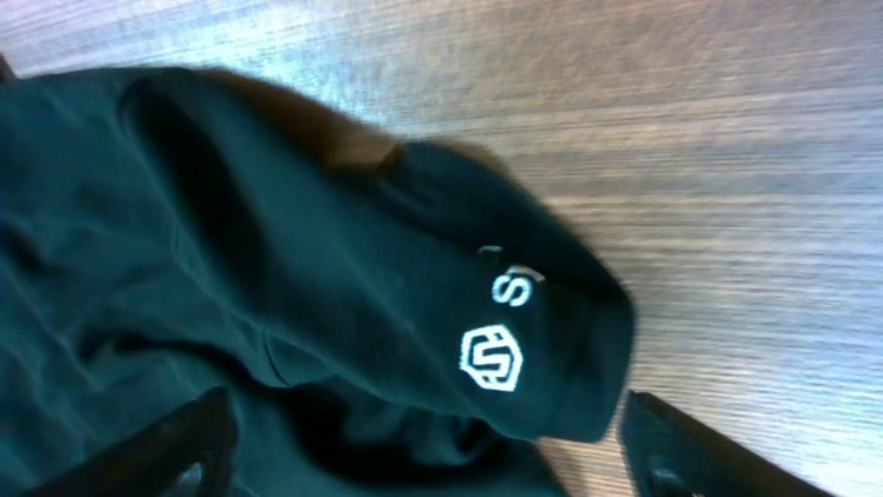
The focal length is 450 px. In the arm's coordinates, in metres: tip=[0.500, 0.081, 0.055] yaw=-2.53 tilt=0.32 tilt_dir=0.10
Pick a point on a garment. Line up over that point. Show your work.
Garment: at (403, 318)
Going straight down, the gripper lands at: (462, 356)
Gap right in the image ≈ -0.016 m
Gap up in the image ≈ 0.008 m
Image right, in the arm's axes = (cos(yaw), sin(yaw)) = (cos(-2.53), sin(-2.53)) = (-0.819, -0.574)
Image up, in the arm's axes = (-sin(yaw), cos(yaw)) = (0.574, -0.819)
Move = gap right × image right + gap up × image up = -0.016 × (-0.819, -0.574) + 0.008 × (0.574, -0.819) = (0.018, 0.003) m
Target = tip + move = (0.500, 0.081) + (0.018, 0.003) = (0.518, 0.084) m
Length of the move = √(0.018² + 0.003²) = 0.018 m
Lined up before moving (within 0.02 m)? 0.018 < 0.02, so yes
